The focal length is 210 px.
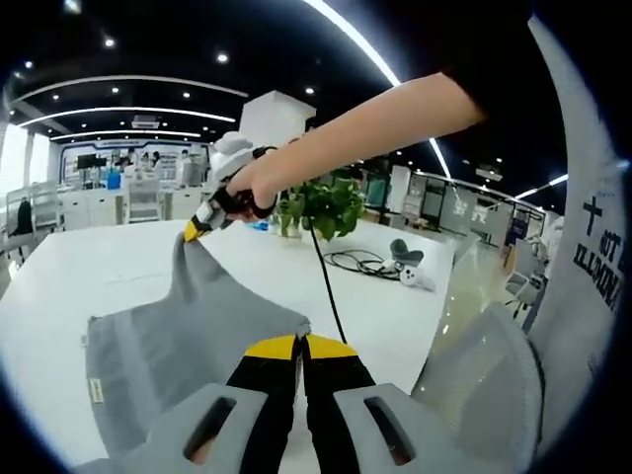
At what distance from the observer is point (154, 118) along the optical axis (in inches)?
156.52

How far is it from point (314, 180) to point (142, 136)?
650.2 cm

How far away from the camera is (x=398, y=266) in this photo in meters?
0.76

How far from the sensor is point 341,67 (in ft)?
7.74

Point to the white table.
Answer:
[109, 273]

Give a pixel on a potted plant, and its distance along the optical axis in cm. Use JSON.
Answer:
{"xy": [330, 205], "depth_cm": 78.0}

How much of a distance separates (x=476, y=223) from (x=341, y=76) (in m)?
5.15

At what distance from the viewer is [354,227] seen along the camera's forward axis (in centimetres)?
80.2

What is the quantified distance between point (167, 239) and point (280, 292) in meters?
0.53

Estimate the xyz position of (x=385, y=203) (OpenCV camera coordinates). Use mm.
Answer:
(786, -368, 2009)

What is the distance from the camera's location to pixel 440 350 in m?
0.31

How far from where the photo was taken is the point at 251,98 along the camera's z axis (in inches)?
139.44

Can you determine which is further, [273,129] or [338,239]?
[273,129]

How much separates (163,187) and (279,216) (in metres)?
2.51

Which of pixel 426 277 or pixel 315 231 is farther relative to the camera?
pixel 315 231

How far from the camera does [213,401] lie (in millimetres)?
48

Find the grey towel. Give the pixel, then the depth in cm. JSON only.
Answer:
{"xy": [187, 336], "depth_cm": 25.2}

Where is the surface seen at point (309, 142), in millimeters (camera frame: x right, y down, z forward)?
(2, -116, 230)

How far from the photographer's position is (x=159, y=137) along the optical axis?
447.1 centimetres

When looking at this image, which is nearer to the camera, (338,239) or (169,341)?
(169,341)
